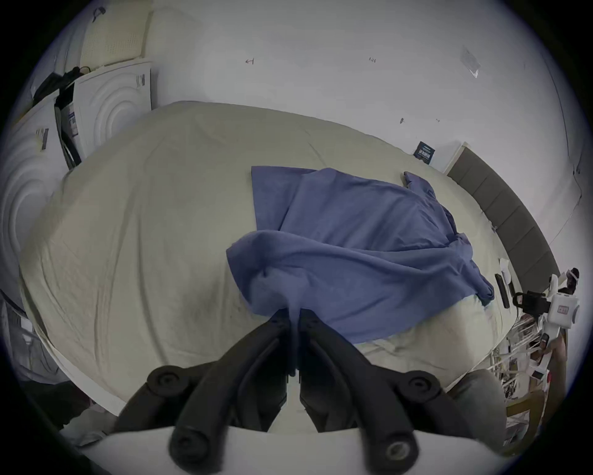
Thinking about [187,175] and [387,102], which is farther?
[387,102]

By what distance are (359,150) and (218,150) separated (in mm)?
503

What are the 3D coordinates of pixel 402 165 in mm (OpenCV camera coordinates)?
(469, -324, 646)

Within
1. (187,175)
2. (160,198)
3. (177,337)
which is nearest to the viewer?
(177,337)

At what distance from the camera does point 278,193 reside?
0.292 metres

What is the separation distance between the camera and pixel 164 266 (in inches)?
6.87

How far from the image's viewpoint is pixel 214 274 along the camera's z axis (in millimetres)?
188

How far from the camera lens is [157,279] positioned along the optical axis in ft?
0.534

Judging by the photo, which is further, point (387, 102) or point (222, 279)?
point (387, 102)

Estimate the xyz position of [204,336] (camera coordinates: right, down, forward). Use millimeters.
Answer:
(-95, 102, 147)

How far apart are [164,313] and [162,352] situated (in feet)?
0.145

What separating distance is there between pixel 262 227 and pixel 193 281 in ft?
0.387

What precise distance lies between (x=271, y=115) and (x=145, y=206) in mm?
686

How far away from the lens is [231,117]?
1.767 ft

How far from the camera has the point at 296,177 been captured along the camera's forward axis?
33.0cm

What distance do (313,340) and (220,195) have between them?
25.8 centimetres

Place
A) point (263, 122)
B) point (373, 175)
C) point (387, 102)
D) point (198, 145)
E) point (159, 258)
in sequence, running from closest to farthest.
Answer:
point (159, 258) → point (198, 145) → point (373, 175) → point (263, 122) → point (387, 102)

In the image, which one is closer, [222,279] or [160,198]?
[222,279]

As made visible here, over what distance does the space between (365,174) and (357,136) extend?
46.7cm

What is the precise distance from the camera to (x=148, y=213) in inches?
8.20

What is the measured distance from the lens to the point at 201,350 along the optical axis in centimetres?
13.8

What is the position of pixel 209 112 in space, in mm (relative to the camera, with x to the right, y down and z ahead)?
(-368, -527, 553)

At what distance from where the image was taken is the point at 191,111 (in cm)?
54.5
